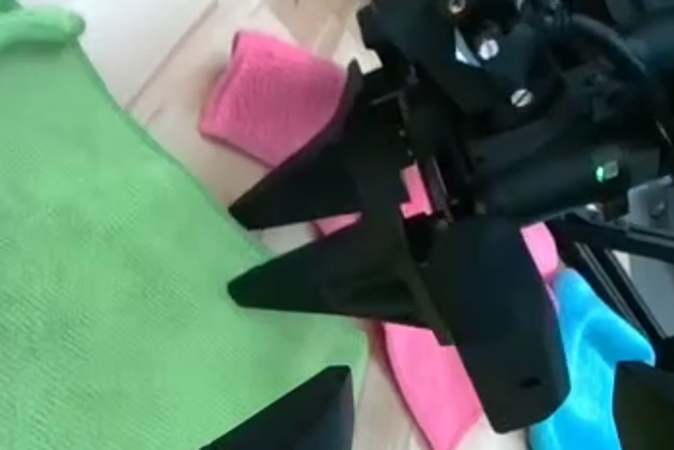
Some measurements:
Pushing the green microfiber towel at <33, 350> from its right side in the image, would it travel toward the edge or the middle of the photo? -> the edge
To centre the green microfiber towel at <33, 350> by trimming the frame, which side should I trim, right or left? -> right
